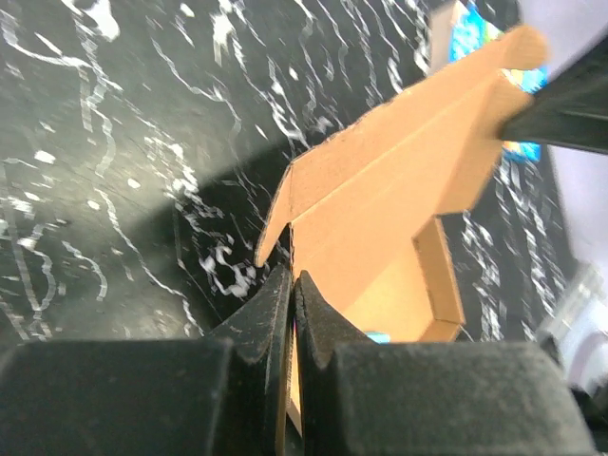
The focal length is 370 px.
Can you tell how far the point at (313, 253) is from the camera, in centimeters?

16.8 cm

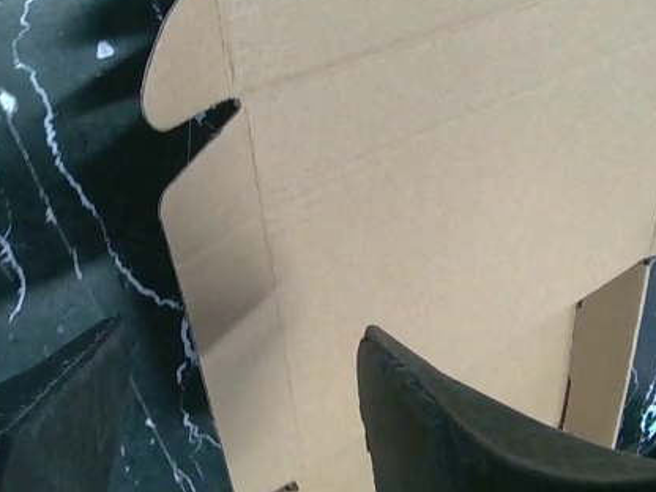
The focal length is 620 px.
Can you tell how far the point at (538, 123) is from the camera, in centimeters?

20.7 cm

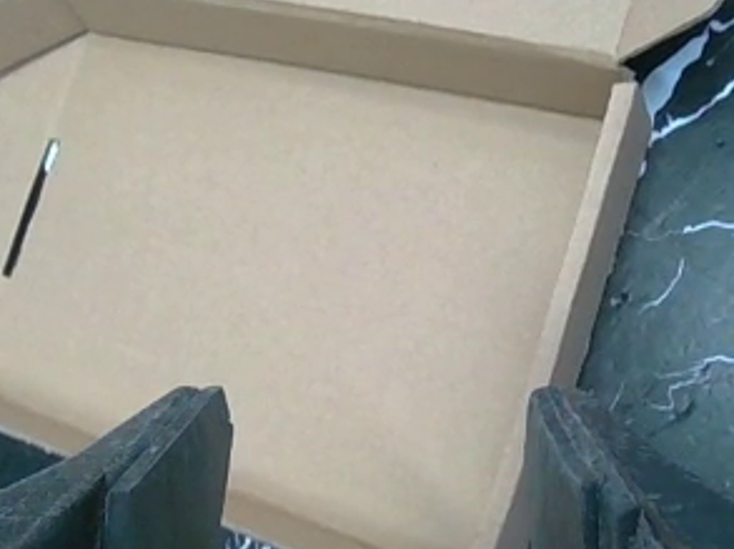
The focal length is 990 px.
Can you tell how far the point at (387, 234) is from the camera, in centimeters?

28.1 cm

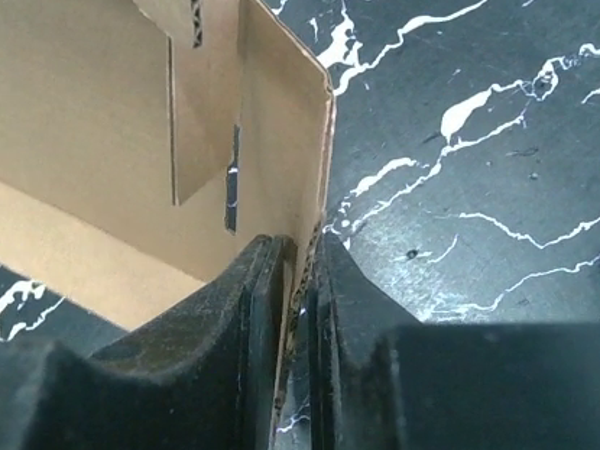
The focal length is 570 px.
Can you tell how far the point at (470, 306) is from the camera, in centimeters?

21.0 cm

